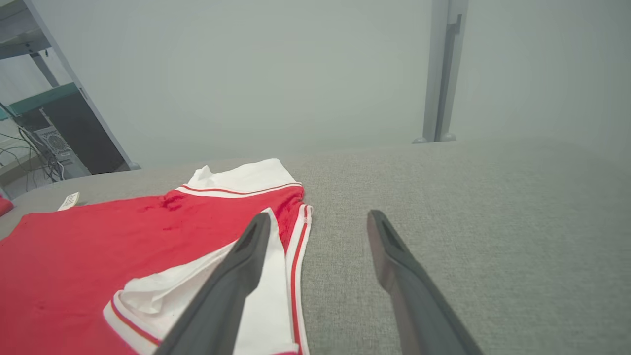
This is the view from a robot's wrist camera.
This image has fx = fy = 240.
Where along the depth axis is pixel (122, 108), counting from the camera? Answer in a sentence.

Judging by eye, pixel (122, 108) is 72.5 centimeters from the camera.

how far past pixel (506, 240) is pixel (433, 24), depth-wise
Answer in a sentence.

Seen from the camera, pixel (433, 24) lies further off than pixel (506, 240) by about 30.5 centimeters.

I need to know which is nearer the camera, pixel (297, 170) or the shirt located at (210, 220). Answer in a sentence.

Checking pixel (297, 170) against the shirt located at (210, 220), the one with less depth is the shirt located at (210, 220).

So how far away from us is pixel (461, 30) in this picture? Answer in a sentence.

Along the camera's viewing axis, pixel (461, 30) is 49.5 centimeters out.

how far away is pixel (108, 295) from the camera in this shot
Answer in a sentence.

The distance between the lens and pixel (108, 295) is 19.6 centimeters.

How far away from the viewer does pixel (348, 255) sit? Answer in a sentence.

Pixel (348, 255) lies at roughly 19.8 centimeters from the camera.

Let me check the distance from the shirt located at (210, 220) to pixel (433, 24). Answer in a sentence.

The estimated distance from pixel (433, 24) to the shirt located at (210, 220) is 57.9 centimeters.

